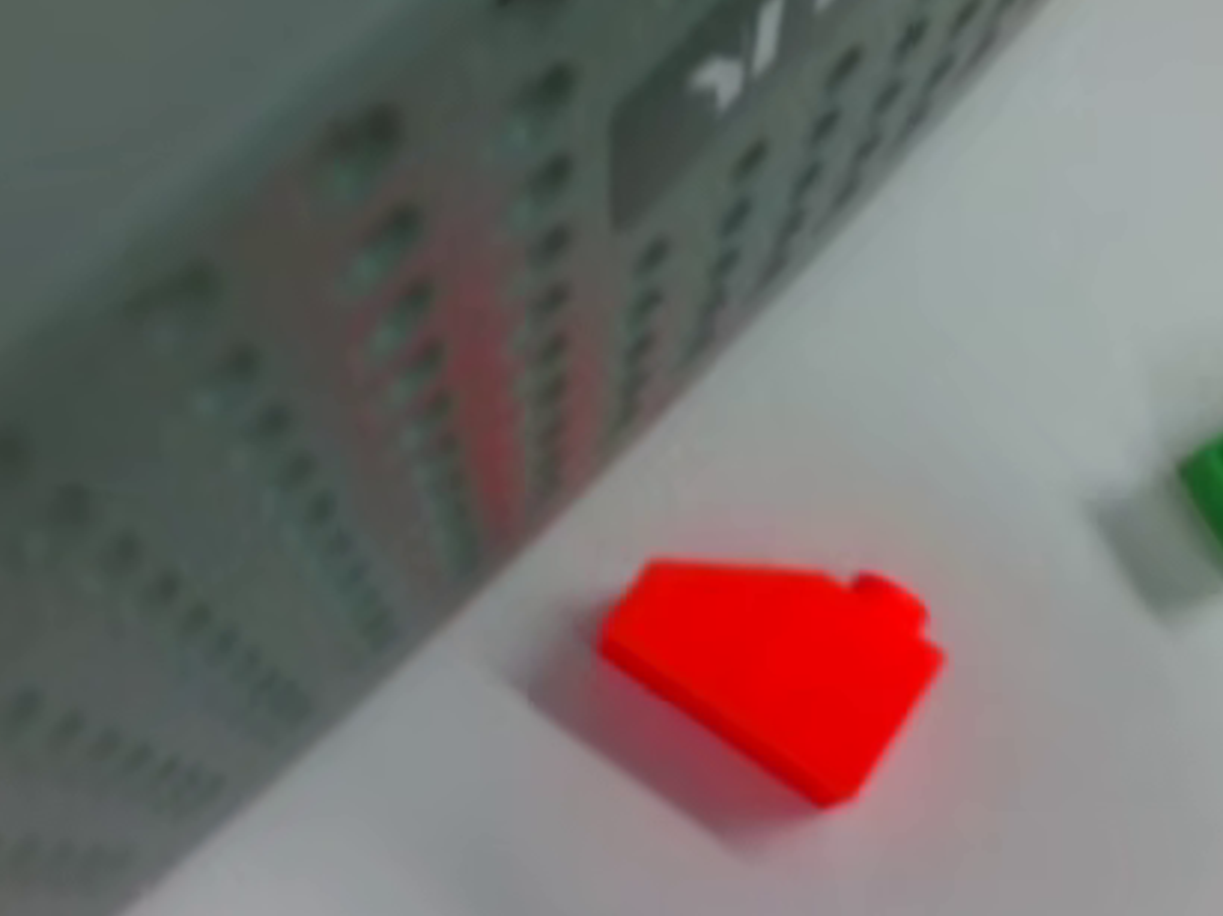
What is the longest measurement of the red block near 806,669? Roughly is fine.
Approximately 3 centimetres.
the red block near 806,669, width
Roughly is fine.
Approximately 2 centimetres.
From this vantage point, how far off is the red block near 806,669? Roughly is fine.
Approximately 19 centimetres.
